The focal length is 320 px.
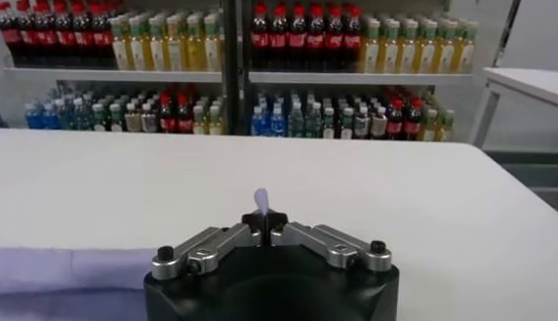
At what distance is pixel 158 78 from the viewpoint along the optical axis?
1.27 m

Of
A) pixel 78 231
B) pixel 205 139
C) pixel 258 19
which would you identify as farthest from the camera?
pixel 258 19

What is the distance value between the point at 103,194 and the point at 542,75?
1.27 m

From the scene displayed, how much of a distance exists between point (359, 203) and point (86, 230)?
0.999ft

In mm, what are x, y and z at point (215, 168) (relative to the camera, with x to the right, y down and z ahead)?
(-90, 11, 452)

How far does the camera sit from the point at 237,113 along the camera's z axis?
128.1 cm

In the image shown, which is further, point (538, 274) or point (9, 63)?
point (9, 63)

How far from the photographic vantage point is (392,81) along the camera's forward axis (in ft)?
4.19

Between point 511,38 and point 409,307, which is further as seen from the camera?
point 511,38

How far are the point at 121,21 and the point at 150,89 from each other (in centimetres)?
37.2

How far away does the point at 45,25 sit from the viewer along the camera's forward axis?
3.981 ft

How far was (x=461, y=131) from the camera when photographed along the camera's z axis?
1.40 m

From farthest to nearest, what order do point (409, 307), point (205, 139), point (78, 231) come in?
1. point (205, 139)
2. point (78, 231)
3. point (409, 307)

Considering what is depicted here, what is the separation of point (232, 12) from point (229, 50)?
123 mm

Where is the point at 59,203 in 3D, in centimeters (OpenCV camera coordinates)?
(-26.0, 5.1, 37.3)

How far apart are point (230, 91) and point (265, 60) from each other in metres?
0.20

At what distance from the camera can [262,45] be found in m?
1.25

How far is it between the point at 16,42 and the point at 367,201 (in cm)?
150.0

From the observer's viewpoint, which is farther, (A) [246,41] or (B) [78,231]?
(A) [246,41]

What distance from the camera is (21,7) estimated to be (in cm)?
122.3

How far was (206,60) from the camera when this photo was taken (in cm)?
127.4

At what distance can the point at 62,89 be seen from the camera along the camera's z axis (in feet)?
4.99

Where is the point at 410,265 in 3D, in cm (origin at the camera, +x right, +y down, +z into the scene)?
(12.3, 9.9, 30.1)
